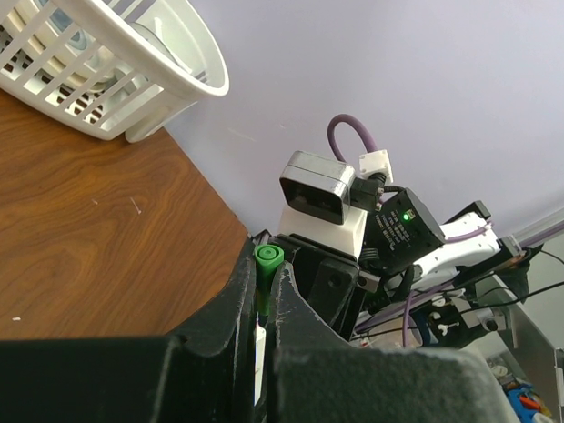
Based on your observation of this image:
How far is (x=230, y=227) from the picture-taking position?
2.170 feet

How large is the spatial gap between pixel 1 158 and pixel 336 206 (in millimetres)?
325

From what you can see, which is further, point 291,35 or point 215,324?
point 291,35

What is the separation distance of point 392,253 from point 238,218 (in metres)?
0.522

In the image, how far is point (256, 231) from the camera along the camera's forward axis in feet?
2.567

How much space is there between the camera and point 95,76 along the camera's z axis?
1.227 ft

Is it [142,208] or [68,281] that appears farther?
[142,208]

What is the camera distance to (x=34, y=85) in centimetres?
37.6

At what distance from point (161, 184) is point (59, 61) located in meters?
0.216

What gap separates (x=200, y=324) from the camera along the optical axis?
0.084 m

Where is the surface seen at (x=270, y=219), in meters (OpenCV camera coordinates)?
(-0.024, 0.018, 0.768)

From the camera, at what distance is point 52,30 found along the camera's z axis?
1.100 feet

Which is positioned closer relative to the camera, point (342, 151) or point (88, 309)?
point (88, 309)

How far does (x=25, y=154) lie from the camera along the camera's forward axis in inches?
14.16

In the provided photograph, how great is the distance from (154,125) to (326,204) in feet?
1.195

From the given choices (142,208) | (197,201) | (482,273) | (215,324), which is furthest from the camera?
(197,201)

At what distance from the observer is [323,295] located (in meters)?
0.216

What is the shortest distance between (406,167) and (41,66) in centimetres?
58.8

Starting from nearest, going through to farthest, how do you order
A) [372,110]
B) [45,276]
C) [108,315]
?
[45,276] < [108,315] < [372,110]

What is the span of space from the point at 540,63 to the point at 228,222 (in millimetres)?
604

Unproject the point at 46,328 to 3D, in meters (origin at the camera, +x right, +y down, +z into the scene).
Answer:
(-0.191, 0.095, 0.286)

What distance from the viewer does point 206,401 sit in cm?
6.1

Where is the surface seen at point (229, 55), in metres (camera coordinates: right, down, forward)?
(-0.097, -0.287, 0.654)
